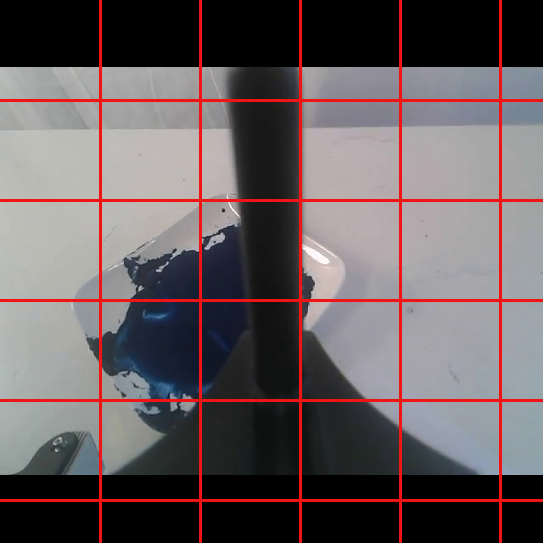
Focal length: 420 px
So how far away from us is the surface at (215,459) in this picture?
65mm
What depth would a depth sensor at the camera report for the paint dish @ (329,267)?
443mm
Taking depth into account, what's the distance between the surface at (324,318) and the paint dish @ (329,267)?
61mm
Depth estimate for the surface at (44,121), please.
1016mm
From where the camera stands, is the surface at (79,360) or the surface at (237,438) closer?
the surface at (237,438)
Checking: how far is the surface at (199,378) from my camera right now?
382mm
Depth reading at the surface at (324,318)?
406mm
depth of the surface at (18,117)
1046mm
